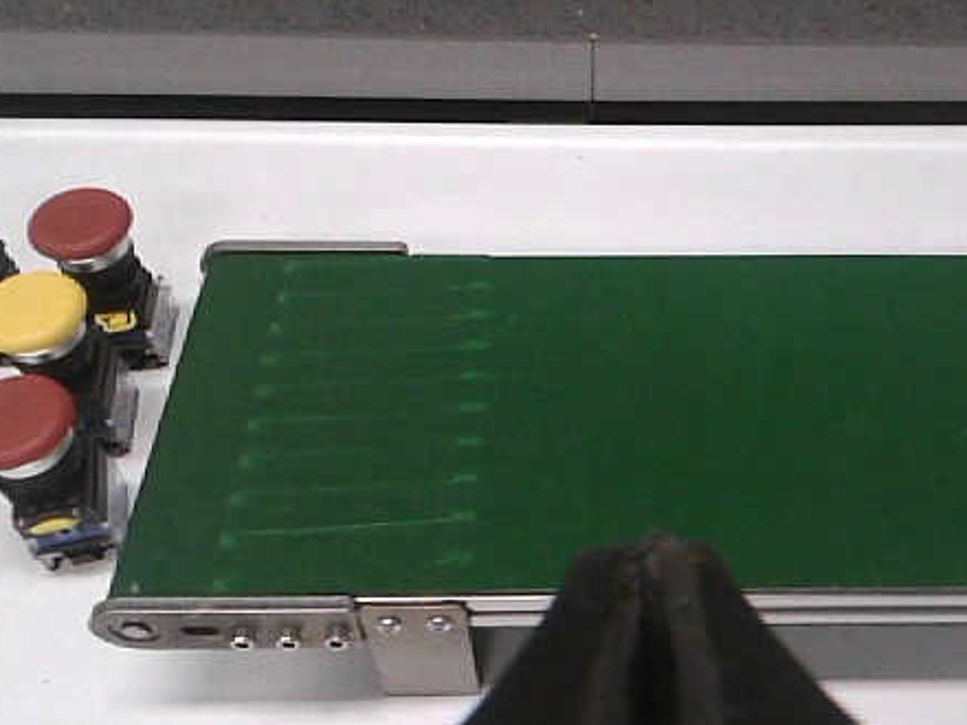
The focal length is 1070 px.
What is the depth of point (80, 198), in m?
0.426
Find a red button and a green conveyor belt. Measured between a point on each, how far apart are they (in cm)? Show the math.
Red button: pixel (80, 222), depth ≈ 41.9 cm
Green conveyor belt: pixel (423, 425), depth ≈ 37.6 cm
Gap across the image ≈ 15.9 cm
Depth gap = 41.9 - 37.6 = 4.3 cm
Total distance = √(gap across the image² + depth gap²) = √(15.9² + 4.3²) = 16.5 cm
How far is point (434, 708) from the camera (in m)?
0.383
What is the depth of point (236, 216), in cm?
52.6
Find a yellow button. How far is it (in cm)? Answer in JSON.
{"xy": [31, 310], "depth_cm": 39.2}
